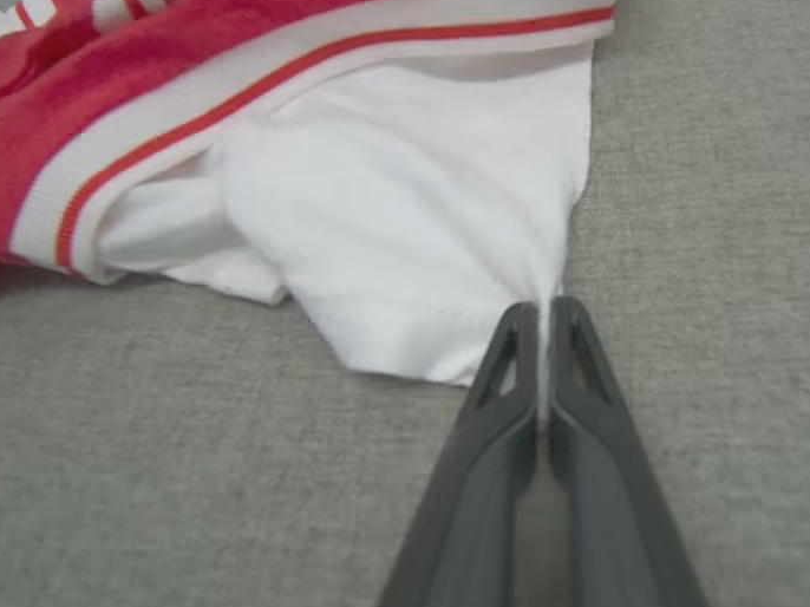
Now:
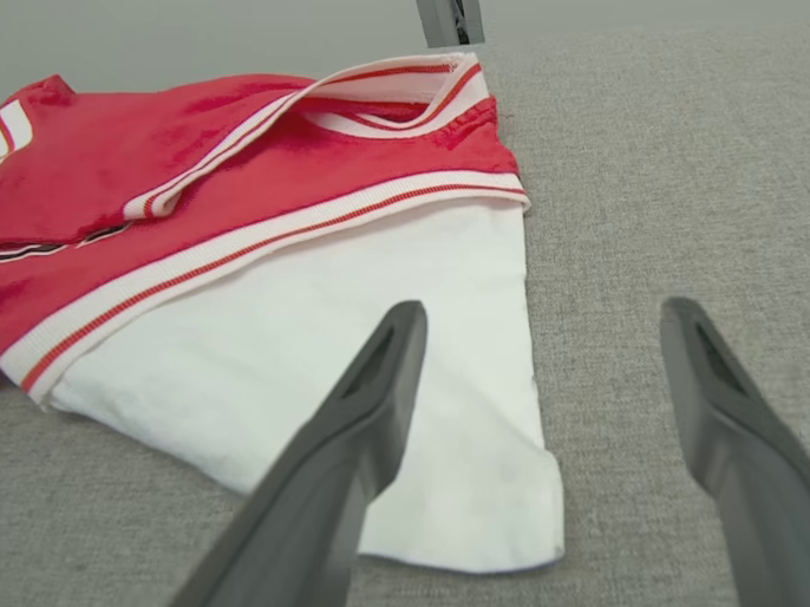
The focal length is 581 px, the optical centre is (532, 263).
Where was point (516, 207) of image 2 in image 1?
moved
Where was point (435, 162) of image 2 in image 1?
moved
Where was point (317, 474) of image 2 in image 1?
on the gripper
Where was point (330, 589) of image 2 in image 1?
on the gripper
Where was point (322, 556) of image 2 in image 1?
on the gripper
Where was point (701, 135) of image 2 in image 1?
out of view
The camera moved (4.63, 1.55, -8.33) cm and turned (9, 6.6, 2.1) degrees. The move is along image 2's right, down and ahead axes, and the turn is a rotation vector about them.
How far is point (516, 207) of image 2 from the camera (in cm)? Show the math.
Match in image 1: it moved, so can't triangulate
Estimated depth ≈ 20.8 cm
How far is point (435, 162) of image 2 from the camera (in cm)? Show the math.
Match in image 1: it moved, so can't triangulate
Estimated depth ≈ 21.7 cm
